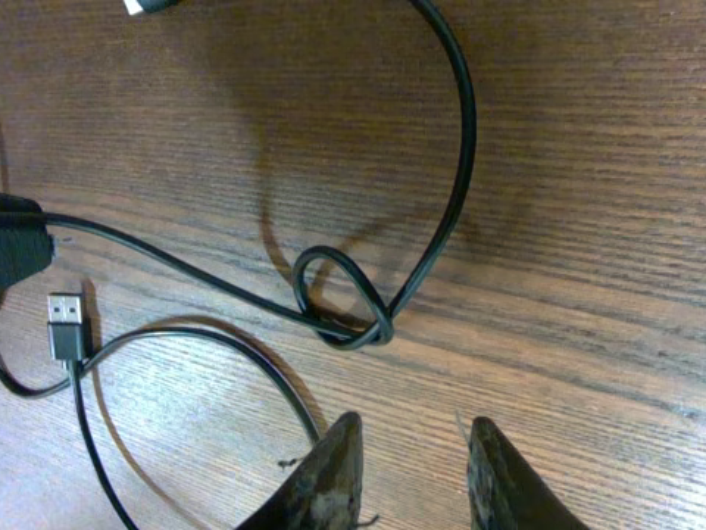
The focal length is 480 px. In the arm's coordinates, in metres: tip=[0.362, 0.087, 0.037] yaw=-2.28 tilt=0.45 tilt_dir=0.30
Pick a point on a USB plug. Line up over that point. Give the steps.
USB plug: at (68, 333)
Spot straight below the gripper: (481, 357)
Error right in the picture ~ -0.181 m
Error up in the picture ~ -0.017 m (measured parallel to the ground, though from here the point appears above the landing spot)
Picture right, in the arm's axes = (cos(yaw), sin(yaw)) = (cos(-2.28), sin(-2.28)) = (-0.651, -0.759)
Picture up, in the arm's axes = (-sin(yaw), cos(yaw)) = (0.759, -0.651)
Move = error right * picture right + error up * picture up = -0.181 * (-0.651, -0.759) + (-0.017) * (0.759, -0.651) = (0.105, 0.148) m
Goal = tip + move = (0.362, 0.087) + (0.105, 0.148) = (0.467, 0.235) m
Length of the move = sqrt(0.105**2 + 0.148**2) = 0.181 m
Already lined up (within 0.02 m)? 0.181 >= 0.02, so no
